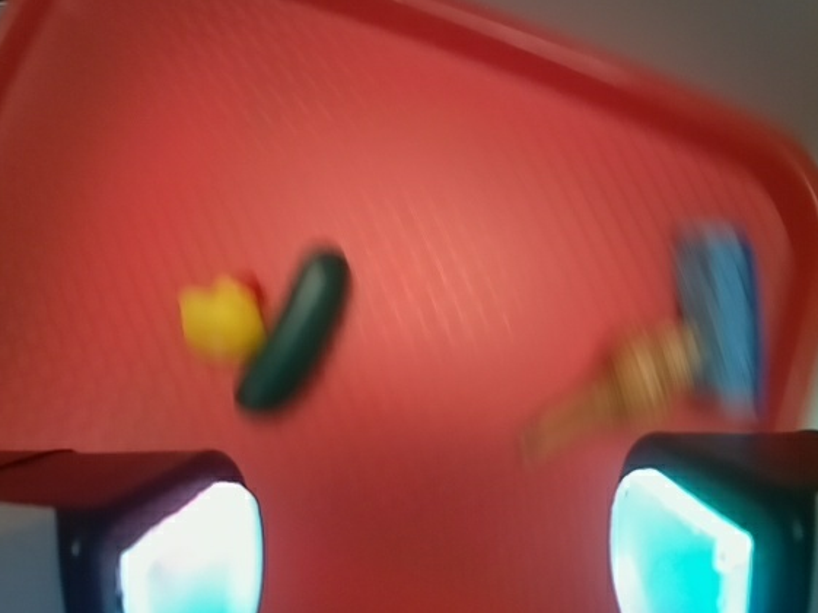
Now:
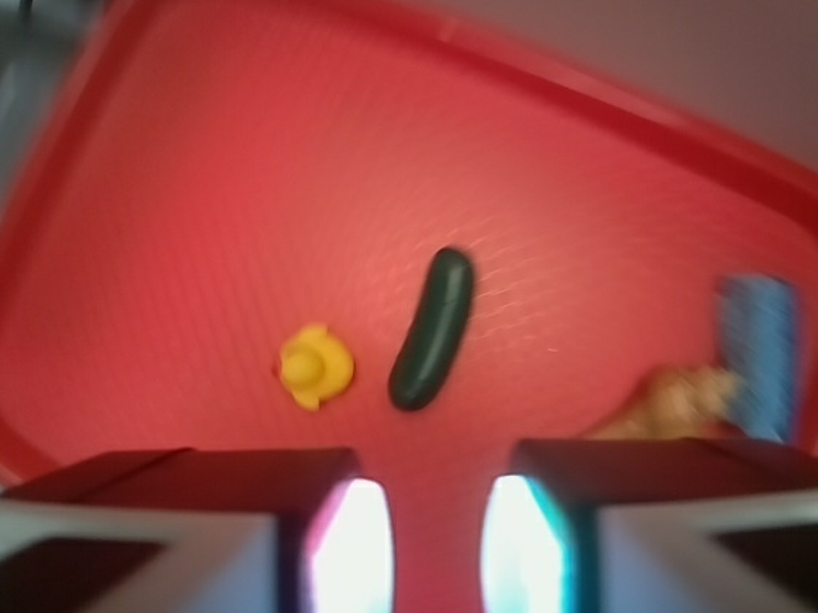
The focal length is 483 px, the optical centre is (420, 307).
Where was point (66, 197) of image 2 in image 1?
out of view
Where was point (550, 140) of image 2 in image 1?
[489, 101]
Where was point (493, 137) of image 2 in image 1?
[429, 100]
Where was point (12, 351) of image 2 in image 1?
out of view
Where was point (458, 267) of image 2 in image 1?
moved
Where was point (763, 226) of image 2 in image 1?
[713, 178]
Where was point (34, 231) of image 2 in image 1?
out of view
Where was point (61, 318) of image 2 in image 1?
out of view
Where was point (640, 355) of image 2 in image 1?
[598, 319]
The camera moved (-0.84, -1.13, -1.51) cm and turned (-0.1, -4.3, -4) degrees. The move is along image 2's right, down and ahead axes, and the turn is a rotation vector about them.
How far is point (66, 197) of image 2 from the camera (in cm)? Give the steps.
Same point in image 1: out of view, so can't triangulate
Estimated depth ≈ 24.0 cm
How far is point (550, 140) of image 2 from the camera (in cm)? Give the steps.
Same point in image 1: (489, 101)
Lens distortion: small
With the camera's turn undone = (489, 101) rotated by (0.1, 4.3, 4) degrees = (541, 104)
Shift in y = 104 - 140 = -36 px
Pixels from centre = 104 - 307 = -203 px
Depth = (focal length × move down - pixels from centre × move ahead) / shift = (483 × (-1.13) - (-203) × (-1.51)) / (-36) = (-545.79 - 306.53) / (-36) = -852.32 / (-36) = 23.7 cm
